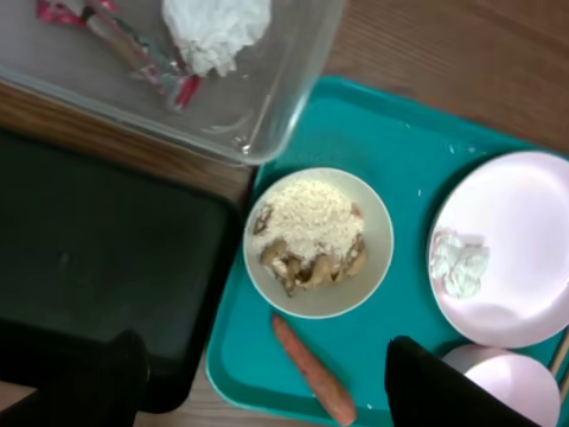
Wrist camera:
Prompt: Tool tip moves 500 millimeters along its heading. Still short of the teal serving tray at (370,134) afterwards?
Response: Nope.

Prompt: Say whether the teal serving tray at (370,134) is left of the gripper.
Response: Nope.

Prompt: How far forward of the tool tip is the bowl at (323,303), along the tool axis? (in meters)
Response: 0.184 meters.

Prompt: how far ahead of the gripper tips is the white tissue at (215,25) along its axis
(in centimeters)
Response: 24.0 centimeters.

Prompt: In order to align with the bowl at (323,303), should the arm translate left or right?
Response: Right.

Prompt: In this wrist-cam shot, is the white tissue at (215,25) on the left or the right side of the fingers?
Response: Left.

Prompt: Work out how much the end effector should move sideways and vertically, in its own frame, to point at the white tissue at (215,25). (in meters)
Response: Left 0.039 meters / up 0.073 meters.

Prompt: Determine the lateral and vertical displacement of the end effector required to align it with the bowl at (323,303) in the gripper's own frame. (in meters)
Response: Right 0.045 meters / down 0.134 meters.

